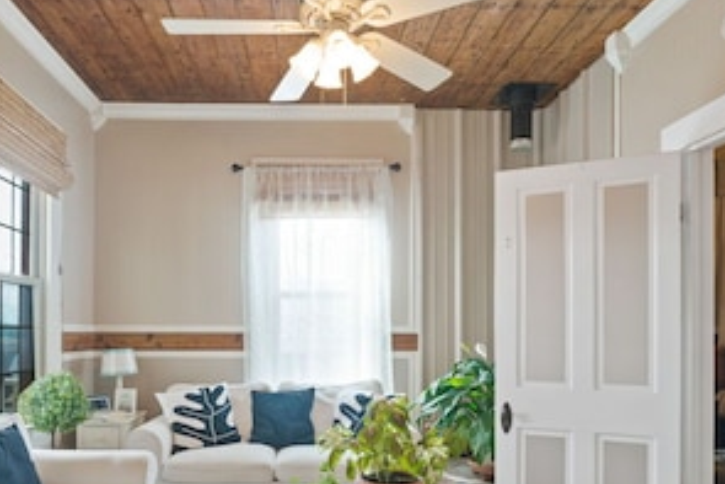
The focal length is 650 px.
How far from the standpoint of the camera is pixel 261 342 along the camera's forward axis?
4.72 meters

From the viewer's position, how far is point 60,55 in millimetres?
4038

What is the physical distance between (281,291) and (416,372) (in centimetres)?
118

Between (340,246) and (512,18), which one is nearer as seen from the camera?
(512,18)

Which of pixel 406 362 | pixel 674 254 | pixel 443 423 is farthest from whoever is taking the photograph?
pixel 406 362

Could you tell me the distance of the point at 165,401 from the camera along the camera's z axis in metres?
4.12

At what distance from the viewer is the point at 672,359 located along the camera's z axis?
3.12 metres

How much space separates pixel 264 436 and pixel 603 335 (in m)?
2.15

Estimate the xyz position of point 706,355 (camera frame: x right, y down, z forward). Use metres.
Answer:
(1.64, 0.57, 3.19)

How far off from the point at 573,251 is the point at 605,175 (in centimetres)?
40

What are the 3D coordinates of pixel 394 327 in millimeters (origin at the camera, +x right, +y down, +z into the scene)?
(227, 679, 4899)

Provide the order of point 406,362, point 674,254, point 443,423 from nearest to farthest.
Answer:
point 674,254
point 443,423
point 406,362

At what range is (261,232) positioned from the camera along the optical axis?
15.9 ft

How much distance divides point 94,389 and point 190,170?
5.83 feet

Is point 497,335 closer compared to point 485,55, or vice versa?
point 497,335

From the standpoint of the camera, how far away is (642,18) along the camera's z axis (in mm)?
3706

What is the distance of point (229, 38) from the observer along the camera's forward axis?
3.82 metres

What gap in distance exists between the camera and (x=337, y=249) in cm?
490

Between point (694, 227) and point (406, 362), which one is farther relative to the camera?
point (406, 362)

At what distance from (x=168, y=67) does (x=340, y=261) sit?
5.81 feet

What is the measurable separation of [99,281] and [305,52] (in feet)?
9.87

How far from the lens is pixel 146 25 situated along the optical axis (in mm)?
3674

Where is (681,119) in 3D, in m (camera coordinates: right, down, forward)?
(1.52, -0.56, 3.35)
